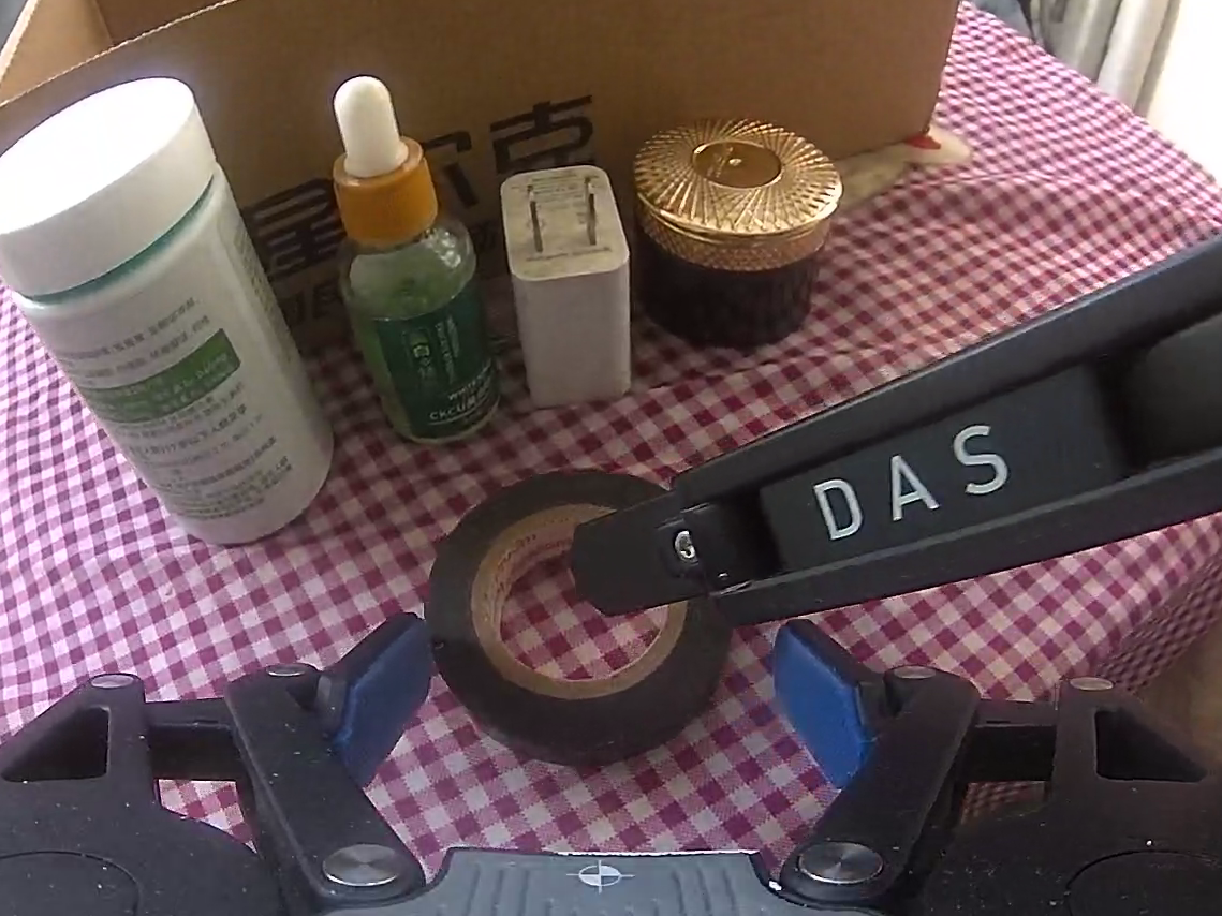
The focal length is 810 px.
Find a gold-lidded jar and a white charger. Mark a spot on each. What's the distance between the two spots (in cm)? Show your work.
Gold-lidded jar: at (735, 198), depth ≈ 18.8 cm
White charger: at (568, 251), depth ≈ 17.5 cm
Gap across the image ≈ 4.3 cm
Depth gap = 18.8 - 17.5 = 1.3 cm
Distance = √(gap across the image² + depth gap²) = √(4.3² + 1.3²) = 4.5 cm
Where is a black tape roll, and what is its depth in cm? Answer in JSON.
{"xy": [628, 711], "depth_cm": 13.4}
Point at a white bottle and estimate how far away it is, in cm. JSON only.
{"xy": [108, 222], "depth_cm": 11.2}
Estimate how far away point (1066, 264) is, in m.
0.235
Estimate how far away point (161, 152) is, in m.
0.115
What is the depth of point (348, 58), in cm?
16.0
